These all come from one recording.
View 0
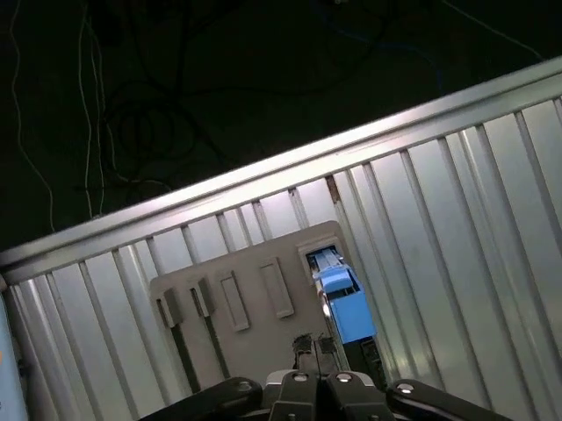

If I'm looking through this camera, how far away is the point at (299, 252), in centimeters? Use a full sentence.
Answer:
The photo places the point at (299, 252) at a depth of 31.5 centimetres.
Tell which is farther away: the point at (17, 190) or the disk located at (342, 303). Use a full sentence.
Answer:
Of the point at (17, 190) and the disk located at (342, 303), the more distant from the viewpoint is the point at (17, 190).
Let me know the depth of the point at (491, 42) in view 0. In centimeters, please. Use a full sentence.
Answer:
In camera coordinates, the point at (491, 42) in view 0 has a depth of 114.3 centimetres.
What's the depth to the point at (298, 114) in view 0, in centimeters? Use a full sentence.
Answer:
The point at (298, 114) in view 0 lies at roughly 117.8 centimetres from the camera.
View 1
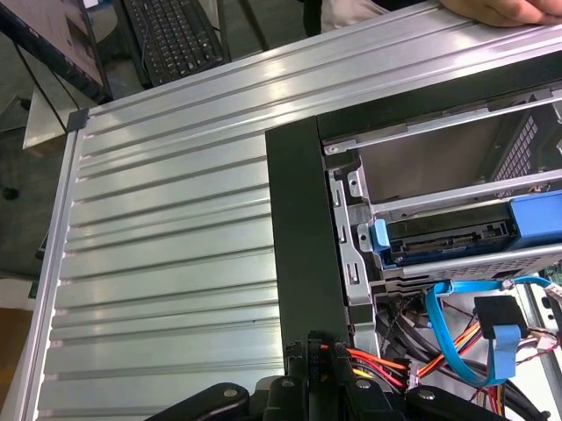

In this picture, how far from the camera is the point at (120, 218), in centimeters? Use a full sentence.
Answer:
Seen from the camera, the point at (120, 218) lies at a depth of 48.5 centimetres.
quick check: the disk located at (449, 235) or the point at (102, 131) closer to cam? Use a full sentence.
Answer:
Of the disk located at (449, 235) and the point at (102, 131), the lower depth value goes to the disk located at (449, 235).
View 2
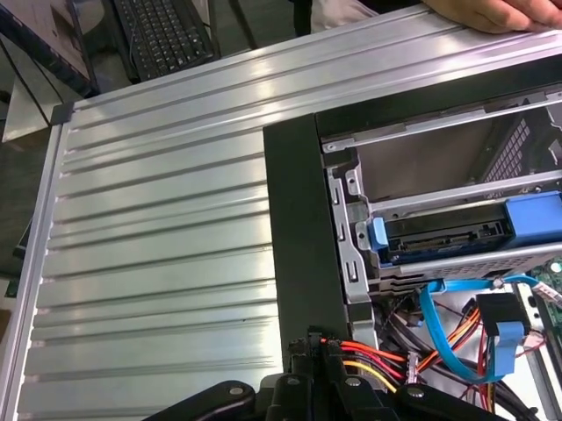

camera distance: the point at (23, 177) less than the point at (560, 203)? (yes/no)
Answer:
No
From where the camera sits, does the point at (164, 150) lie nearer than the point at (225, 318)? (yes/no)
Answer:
No
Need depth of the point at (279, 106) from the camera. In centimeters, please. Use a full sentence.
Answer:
The depth of the point at (279, 106) is 45.3 centimetres.
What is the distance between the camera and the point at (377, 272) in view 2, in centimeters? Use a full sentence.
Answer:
The range from the camera to the point at (377, 272) in view 2 is 21.9 centimetres.
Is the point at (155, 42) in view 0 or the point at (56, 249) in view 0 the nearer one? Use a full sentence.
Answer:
Of the point at (155, 42) in view 0 and the point at (56, 249) in view 0, the shallower in depth is the point at (56, 249) in view 0.
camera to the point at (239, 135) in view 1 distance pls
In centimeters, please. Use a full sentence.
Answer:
The point at (239, 135) in view 1 has a depth from the camera of 46.4 centimetres.
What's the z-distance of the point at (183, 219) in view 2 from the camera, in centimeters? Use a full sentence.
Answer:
The distance between the camera and the point at (183, 219) in view 2 comes out to 43.5 centimetres.
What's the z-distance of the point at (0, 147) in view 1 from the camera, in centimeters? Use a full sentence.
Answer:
The depth of the point at (0, 147) in view 1 is 191.2 centimetres.
